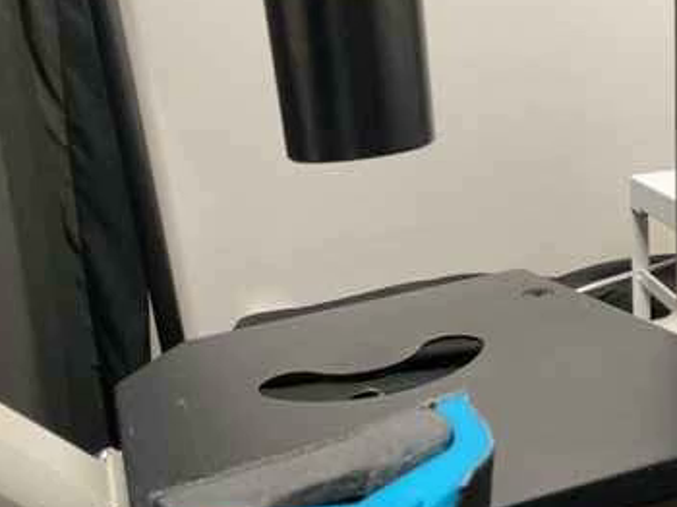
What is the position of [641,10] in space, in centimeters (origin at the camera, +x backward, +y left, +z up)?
(-78.3, -26.7, 21.3)

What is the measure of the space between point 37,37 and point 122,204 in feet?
0.487

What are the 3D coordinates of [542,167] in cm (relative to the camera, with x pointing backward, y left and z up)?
(-80.9, -18.8, 7.9)

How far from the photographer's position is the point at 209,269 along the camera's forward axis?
80.0 cm

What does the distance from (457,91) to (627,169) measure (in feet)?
0.579

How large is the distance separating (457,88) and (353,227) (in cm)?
15.6

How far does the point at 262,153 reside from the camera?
0.783 m

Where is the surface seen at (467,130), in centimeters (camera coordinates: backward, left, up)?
(-79.6, -11.6, 11.1)

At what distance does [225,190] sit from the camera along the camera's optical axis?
31.01 inches

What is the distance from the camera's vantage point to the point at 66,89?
0.739 m

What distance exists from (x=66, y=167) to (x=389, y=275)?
0.304 meters

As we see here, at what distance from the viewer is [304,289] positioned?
818 mm

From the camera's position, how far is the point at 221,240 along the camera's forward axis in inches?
31.39

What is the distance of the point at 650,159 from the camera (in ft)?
2.665

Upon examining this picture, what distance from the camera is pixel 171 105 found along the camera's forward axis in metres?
0.768

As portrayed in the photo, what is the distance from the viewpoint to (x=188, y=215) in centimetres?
78.9
